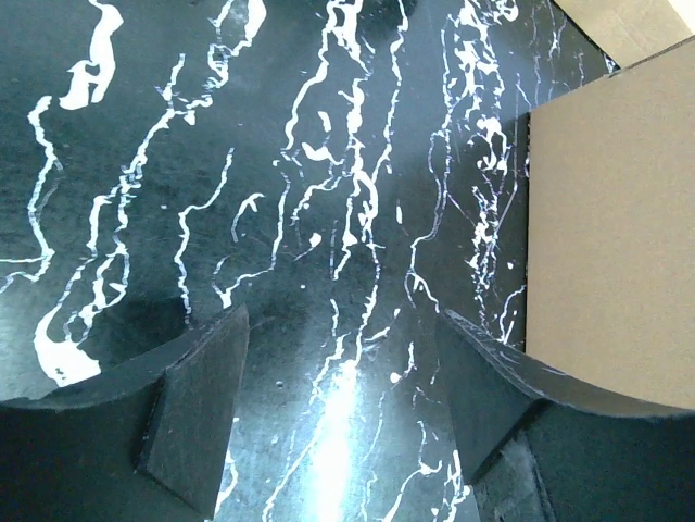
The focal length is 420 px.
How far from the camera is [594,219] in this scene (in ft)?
0.881

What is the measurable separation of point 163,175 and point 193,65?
5.7cm

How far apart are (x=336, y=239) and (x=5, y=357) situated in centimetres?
15.0

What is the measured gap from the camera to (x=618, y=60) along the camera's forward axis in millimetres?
412

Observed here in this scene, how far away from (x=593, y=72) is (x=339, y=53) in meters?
0.286

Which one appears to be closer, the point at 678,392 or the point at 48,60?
the point at 48,60

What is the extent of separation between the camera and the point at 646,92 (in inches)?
9.73

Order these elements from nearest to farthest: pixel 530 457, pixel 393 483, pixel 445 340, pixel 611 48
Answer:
pixel 530 457 → pixel 445 340 → pixel 393 483 → pixel 611 48

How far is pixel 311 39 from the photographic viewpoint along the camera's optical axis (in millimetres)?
237

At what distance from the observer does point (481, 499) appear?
10.5 cm

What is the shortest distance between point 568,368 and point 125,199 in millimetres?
270

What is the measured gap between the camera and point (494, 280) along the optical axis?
0.961ft

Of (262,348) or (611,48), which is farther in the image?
(611,48)

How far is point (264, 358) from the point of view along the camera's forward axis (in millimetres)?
203

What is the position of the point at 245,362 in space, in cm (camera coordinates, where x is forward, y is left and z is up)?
(19.9, 4.8, -4.6)

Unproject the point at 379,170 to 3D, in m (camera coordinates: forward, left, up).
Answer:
(0.252, -0.018, 0.056)

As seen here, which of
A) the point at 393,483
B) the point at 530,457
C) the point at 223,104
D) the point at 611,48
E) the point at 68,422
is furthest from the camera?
the point at 611,48

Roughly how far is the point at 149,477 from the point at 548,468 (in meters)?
0.072

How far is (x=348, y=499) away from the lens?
218mm

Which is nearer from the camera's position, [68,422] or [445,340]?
[68,422]

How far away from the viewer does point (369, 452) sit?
0.228 meters

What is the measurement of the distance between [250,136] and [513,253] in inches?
7.91

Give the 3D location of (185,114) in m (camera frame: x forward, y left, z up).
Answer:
(0.197, 0.077, 0.070)
